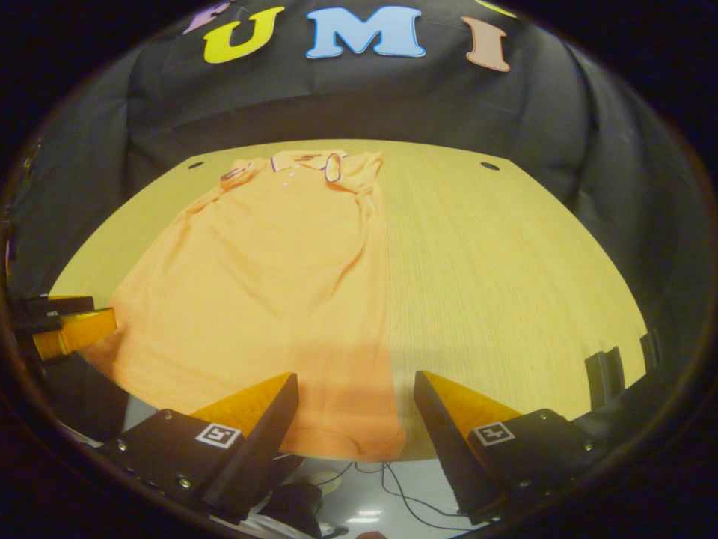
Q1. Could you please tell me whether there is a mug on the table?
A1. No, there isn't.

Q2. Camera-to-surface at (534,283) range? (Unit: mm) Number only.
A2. 224

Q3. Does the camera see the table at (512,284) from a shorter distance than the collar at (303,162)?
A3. Yes

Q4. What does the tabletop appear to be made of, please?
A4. Wood, or a wood-look material.

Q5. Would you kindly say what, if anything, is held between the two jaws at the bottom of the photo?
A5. Nothing; the jaws are open.

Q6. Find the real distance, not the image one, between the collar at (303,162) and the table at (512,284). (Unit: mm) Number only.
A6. 448

